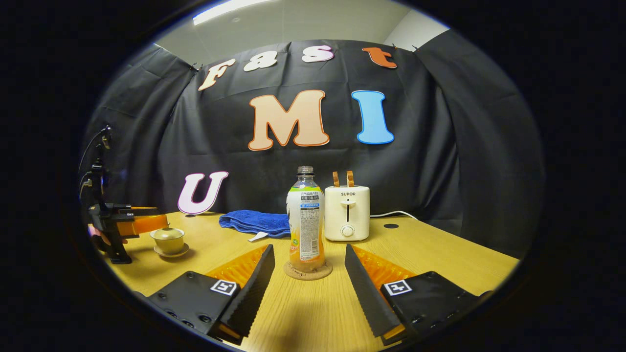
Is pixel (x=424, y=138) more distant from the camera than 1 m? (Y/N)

N

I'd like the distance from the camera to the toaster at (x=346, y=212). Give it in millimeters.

roughly 406 mm

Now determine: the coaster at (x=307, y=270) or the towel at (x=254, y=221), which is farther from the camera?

the towel

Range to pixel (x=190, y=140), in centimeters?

roughly 80.6 cm

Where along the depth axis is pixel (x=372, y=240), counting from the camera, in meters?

roughly 0.415 m

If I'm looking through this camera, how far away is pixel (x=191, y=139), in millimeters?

roughly 806 mm

